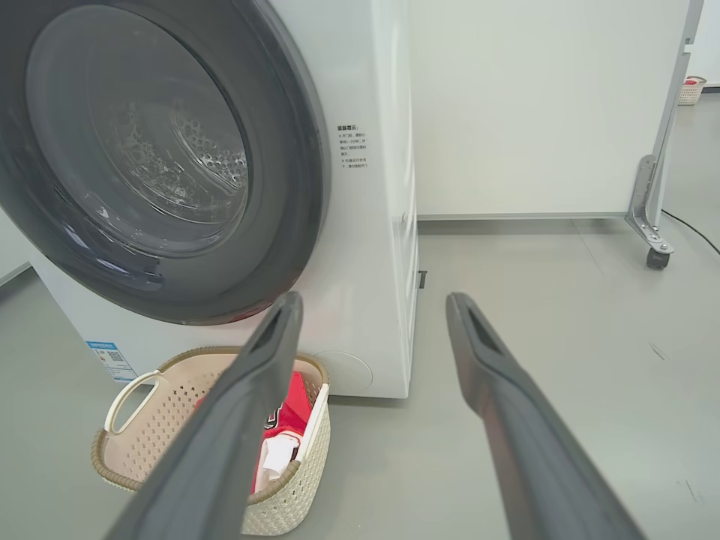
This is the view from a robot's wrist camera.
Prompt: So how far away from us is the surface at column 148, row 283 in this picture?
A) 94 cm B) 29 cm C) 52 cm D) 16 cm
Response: C

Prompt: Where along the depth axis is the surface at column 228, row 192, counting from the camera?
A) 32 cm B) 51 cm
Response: B

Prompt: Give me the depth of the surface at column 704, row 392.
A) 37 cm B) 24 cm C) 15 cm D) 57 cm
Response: D

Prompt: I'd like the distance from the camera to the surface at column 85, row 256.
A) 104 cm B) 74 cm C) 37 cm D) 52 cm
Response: D

